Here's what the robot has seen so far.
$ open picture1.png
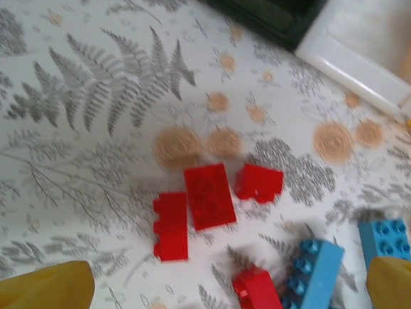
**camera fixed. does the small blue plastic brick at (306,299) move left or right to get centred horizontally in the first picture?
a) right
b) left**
b)

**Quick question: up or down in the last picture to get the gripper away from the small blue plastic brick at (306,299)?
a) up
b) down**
a)

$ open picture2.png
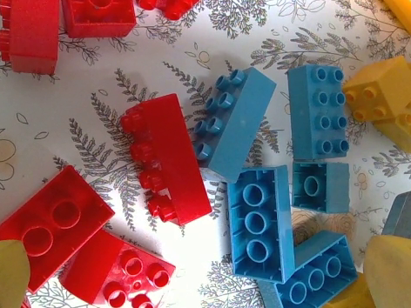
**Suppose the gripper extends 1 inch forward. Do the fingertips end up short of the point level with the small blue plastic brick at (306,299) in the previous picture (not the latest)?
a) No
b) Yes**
b)

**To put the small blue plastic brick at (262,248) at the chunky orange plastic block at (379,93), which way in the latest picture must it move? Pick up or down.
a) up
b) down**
a)

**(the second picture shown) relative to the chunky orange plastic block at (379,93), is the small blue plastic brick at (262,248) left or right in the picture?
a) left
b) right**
a)

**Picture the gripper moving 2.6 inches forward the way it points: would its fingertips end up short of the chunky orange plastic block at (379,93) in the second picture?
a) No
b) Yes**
b)

